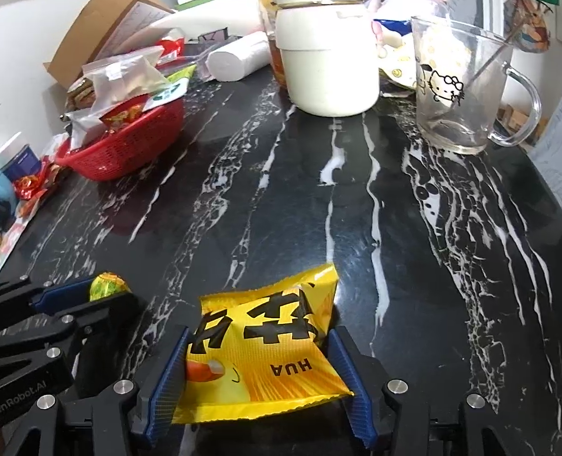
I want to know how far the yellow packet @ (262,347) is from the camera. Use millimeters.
It's about 91 mm away.
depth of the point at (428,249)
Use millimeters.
Roughly 149 mm from the viewpoint.
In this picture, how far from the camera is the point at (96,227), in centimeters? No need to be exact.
Around 22 cm.
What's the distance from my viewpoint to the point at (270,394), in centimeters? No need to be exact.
8 cm.
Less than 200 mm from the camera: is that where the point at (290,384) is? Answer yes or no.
Yes.
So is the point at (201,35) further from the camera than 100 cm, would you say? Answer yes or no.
No.
